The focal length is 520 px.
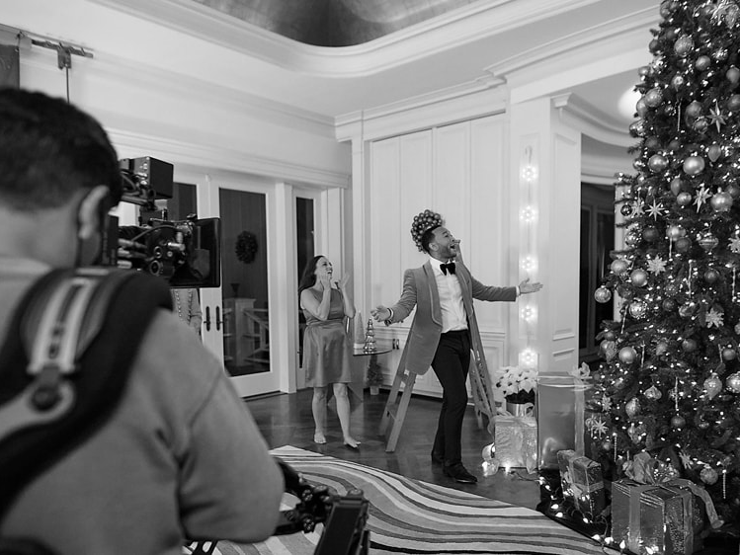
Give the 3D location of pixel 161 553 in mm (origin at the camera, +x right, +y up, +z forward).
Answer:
(-253, -337, 654)

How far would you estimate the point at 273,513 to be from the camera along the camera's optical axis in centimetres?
73

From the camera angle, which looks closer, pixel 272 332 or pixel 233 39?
pixel 233 39

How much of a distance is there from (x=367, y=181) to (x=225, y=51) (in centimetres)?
198

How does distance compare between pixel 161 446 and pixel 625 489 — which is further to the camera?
pixel 625 489

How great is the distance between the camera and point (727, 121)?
2.14 m

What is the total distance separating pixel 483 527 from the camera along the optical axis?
2.43 metres

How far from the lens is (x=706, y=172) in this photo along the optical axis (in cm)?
217

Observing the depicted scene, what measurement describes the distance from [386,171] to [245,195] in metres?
1.40

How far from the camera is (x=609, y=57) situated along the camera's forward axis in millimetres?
3394

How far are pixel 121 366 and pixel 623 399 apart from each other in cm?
236

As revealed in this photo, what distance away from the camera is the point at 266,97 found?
4853 mm

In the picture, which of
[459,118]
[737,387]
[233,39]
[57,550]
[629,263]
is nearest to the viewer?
[57,550]

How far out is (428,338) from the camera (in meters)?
3.21

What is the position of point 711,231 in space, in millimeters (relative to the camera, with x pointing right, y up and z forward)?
(1454, 196, 2157)

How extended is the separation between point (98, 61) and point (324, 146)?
87.7 inches

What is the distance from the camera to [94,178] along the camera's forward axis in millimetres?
685

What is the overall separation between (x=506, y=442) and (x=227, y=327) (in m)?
2.90

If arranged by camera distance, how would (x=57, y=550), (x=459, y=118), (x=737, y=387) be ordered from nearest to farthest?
(x=57, y=550), (x=737, y=387), (x=459, y=118)

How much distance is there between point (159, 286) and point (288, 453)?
3.09 m

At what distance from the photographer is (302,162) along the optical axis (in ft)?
17.6

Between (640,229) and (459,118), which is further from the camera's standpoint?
(459,118)

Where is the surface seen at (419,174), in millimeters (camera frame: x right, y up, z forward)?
(476, 987, 4993)
